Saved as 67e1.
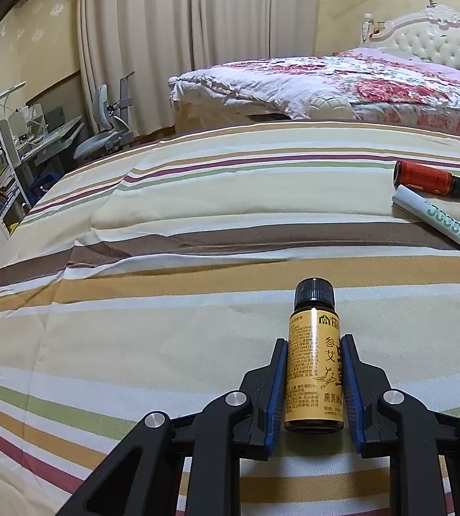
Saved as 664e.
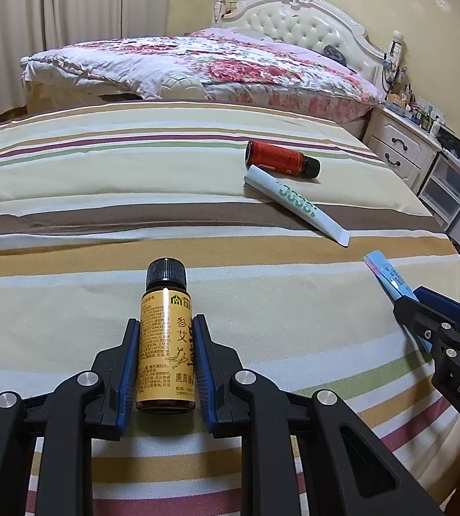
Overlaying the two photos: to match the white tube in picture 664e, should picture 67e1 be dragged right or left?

Left.

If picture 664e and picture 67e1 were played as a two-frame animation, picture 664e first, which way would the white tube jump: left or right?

Right.

